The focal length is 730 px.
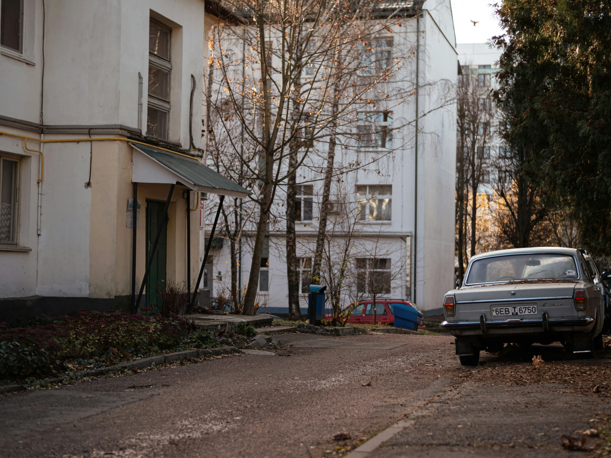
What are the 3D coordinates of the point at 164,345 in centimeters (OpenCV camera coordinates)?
(-220, 182, 1148)

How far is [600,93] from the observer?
11.7 metres

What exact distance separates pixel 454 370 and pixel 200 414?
4.57 meters

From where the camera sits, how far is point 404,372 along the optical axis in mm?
10170

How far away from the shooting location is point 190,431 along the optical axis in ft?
20.2

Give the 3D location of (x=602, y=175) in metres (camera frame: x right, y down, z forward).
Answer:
(4.88, -0.88, 11.95)

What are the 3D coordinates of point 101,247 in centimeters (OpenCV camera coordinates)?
(-383, 34, 1384)

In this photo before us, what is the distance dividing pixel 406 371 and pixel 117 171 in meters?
6.85

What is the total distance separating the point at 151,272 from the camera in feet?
51.7

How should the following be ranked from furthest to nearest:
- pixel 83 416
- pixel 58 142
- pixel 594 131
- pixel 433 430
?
pixel 58 142 > pixel 594 131 > pixel 83 416 > pixel 433 430

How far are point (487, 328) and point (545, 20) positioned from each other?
6.75 metres

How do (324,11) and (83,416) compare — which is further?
(324,11)

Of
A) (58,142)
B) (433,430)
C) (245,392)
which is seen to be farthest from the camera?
(58,142)

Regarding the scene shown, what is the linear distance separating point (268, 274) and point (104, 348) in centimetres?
2930

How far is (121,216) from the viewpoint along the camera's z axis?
45.9ft

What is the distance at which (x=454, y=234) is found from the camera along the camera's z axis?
4673cm

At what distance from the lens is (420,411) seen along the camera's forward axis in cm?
677

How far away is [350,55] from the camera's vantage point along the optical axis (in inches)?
920

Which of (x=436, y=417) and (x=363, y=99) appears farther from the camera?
(x=363, y=99)

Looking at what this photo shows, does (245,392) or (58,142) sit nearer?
(245,392)

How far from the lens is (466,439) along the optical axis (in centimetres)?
549

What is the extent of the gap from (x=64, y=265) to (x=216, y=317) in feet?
10.9

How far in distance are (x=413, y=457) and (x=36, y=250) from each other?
1075cm
